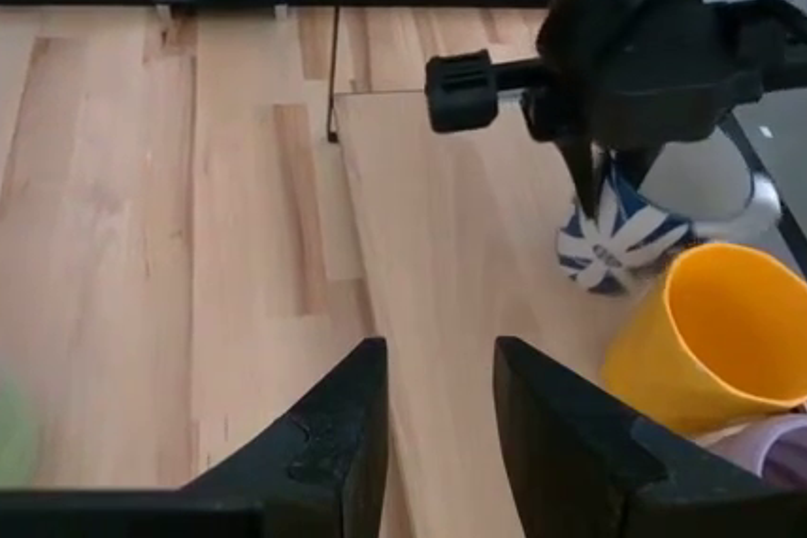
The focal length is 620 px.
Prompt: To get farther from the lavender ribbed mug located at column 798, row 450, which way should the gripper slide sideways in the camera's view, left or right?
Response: left

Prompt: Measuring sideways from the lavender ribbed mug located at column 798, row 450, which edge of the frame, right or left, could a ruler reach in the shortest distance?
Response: right

